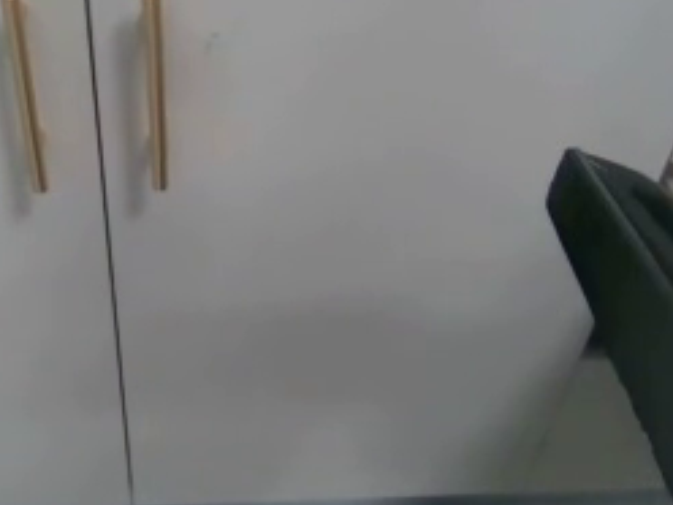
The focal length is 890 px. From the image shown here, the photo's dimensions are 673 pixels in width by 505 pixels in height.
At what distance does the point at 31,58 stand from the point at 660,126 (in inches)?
17.09

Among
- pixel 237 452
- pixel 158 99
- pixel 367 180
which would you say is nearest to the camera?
pixel 158 99

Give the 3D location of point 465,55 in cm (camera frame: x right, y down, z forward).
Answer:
(7.9, -12.6, 59.4)

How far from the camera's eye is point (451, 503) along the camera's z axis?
3.636ft

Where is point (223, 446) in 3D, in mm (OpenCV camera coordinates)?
(-112, 189, 870)

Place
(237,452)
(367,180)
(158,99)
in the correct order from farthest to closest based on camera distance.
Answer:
(237,452)
(367,180)
(158,99)

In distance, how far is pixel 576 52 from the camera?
611 millimetres

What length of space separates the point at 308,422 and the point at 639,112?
0.403m

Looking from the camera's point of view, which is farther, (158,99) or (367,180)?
(367,180)

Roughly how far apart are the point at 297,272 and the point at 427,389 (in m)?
0.210

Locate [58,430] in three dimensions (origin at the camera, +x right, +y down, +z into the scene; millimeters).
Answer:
(-260, 167, 806)

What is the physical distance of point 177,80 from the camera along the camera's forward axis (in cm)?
56.1

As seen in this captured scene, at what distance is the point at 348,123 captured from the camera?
615 millimetres

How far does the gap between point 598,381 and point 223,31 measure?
20.19 inches

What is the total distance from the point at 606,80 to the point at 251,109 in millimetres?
237

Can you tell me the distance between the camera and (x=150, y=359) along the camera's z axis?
2.486ft

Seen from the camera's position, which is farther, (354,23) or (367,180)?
(367,180)

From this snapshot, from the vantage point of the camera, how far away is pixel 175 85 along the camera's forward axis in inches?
22.20

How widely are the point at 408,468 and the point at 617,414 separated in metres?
0.204

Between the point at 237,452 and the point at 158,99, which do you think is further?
the point at 237,452

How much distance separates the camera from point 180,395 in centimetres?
80.0

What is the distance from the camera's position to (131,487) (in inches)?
35.29

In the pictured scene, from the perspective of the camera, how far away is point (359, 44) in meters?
0.571
